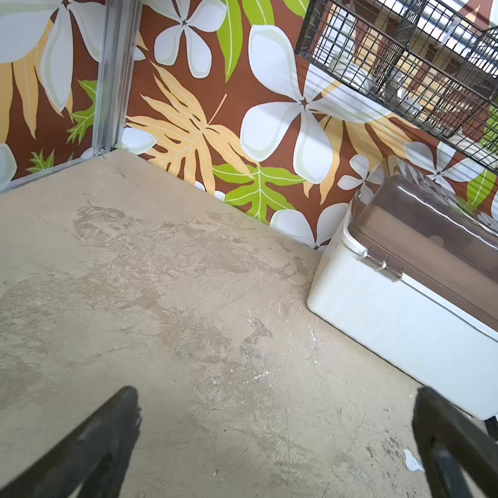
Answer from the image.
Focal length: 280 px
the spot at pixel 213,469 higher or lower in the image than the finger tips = lower
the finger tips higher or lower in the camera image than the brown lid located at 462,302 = lower
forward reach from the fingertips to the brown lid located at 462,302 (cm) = 21
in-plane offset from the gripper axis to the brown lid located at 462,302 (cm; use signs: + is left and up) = (-23, -12)
